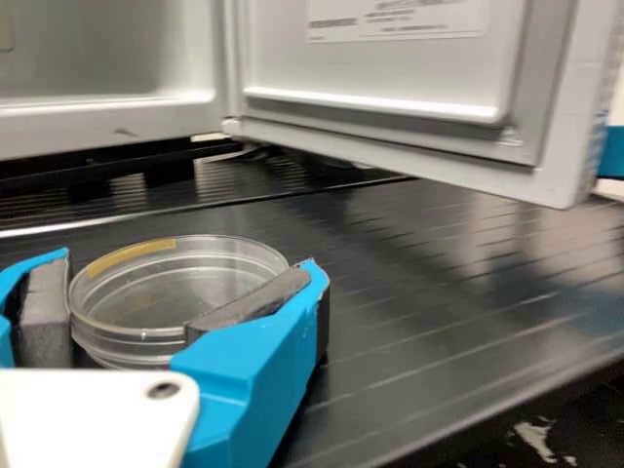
1. Give me the direct distance from the surface at <571, 166> to the surface at <388, 143>.
(A) 7.6 cm (B) 12.0 cm
B
2. Depth check: which is nearer the camera, the surface at <388, 143> or the surface at <571, 166>?
(A) the surface at <571, 166> (B) the surface at <388, 143>
A
3. Relative to the camera, is the surface at <616, 55> farther off than the surface at <296, 115>?
(A) No (B) Yes
A
4. quick check: the surface at <582, 58> or the surface at <228, 16> closer to cam?
(A) the surface at <582, 58> (B) the surface at <228, 16>
A
5. Is it more than 20 cm from the camera to the surface at <165, 220>?
(A) Yes (B) No
A
6. Estimate, in the real 3D scene, the distance from the surface at <296, 115> to the surface at <582, 58>.
(A) 10.9 cm (B) 22.7 cm
B
